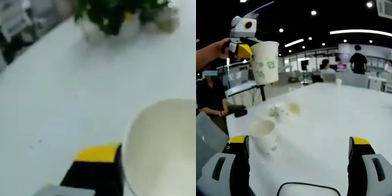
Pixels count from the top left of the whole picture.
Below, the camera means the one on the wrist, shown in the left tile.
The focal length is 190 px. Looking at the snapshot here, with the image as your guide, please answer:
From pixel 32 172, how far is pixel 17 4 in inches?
108.91

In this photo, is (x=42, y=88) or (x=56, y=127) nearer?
(x=56, y=127)

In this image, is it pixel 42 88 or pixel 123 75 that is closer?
pixel 123 75

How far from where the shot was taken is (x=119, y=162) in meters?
0.11

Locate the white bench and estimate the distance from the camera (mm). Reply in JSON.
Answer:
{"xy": [71, 103], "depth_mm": 622}

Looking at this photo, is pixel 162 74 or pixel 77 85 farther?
pixel 77 85

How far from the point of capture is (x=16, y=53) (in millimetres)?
2805

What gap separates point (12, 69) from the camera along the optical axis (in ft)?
3.28

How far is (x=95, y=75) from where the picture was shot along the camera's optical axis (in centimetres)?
69.4

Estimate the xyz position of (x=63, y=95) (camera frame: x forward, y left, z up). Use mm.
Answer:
(669, 121, 6)

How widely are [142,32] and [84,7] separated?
0.30 meters

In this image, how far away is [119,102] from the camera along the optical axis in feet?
1.82

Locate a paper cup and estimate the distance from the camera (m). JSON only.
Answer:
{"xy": [178, 153], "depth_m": 0.108}

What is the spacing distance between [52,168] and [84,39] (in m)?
0.69

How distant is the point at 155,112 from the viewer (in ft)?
0.40

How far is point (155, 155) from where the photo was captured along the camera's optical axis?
0.11 m

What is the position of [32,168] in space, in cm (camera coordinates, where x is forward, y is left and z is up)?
(48.8, 19.5, -19.2)

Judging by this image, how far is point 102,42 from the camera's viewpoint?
872mm
